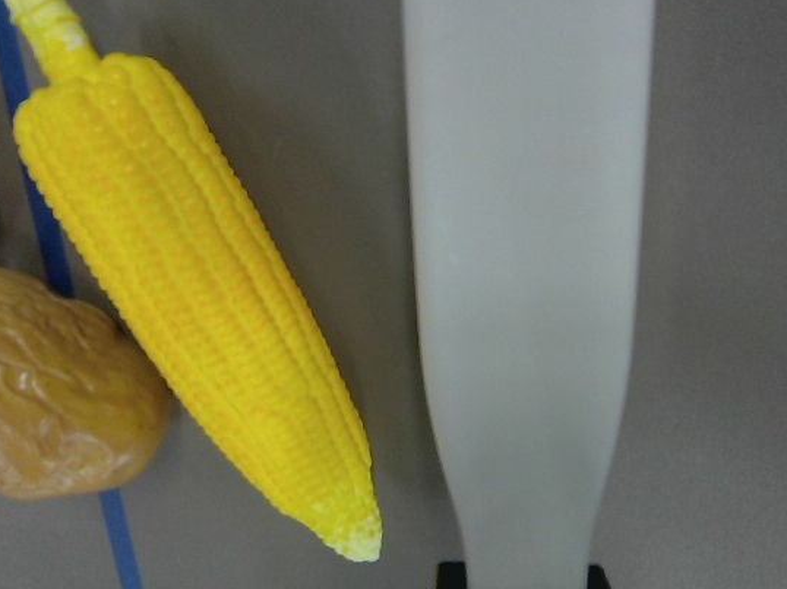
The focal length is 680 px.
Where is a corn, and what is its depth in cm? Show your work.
Pixel: (183, 295)
Endpoints: (121, 314), (265, 228)
Size in pixels = sqrt((265 - 121)**2 + (314 - 228)**2) = 168 px
Physical size ~ 4.8 cm
Distance from the camera = focal length * physical size / size in pixels = 680 * 4.8 / 168 = 19.4 cm
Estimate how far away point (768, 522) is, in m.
0.23
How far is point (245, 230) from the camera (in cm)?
20.4
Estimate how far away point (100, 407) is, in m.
0.22
